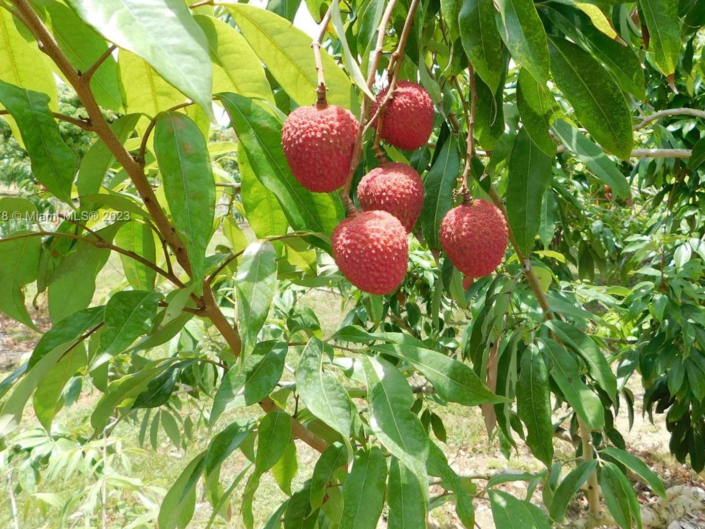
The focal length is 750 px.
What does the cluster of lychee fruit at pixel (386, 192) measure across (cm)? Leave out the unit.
10.9

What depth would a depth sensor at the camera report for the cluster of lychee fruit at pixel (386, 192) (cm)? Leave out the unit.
33.9

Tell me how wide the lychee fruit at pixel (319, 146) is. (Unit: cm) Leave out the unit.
3.0

